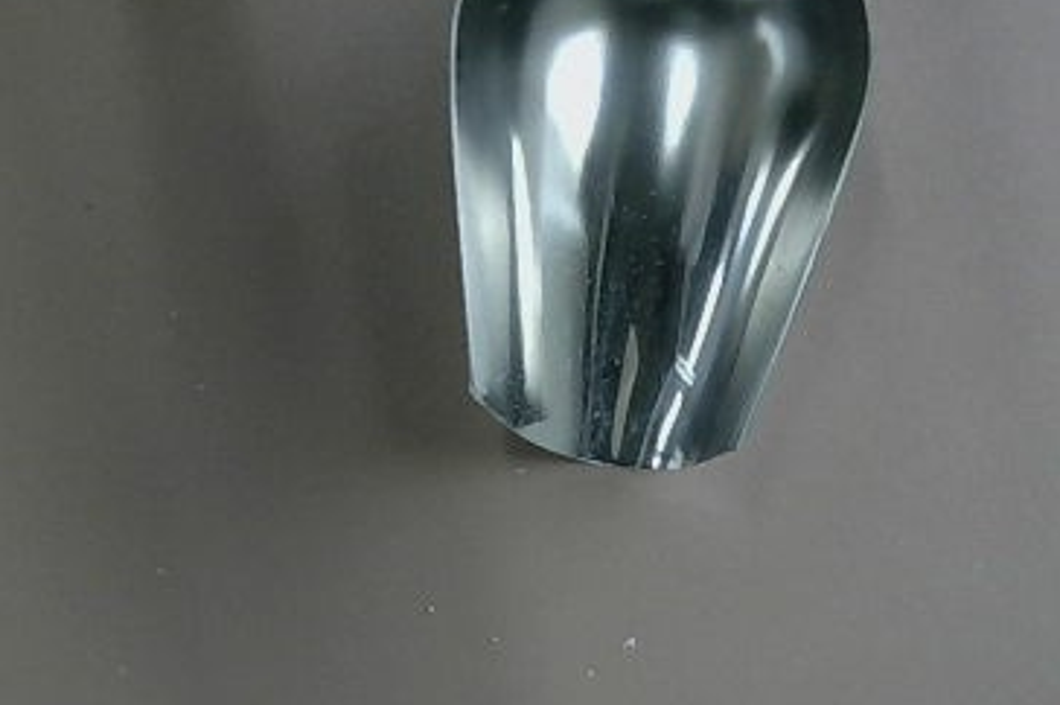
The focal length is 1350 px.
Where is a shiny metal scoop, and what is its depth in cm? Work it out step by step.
Position in the image: (665, 16)
Endpoints: (455, 122), (857, 122)
Span in pixels = 857 - 455 = 402 px
True span ≈ 9.5 cm
Depth = focal length * true span / span in pixels = 1350 * 9.5 / 402 = 31.9 cm
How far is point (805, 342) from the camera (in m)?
0.35
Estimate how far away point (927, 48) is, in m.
0.35
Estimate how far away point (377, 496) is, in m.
0.35
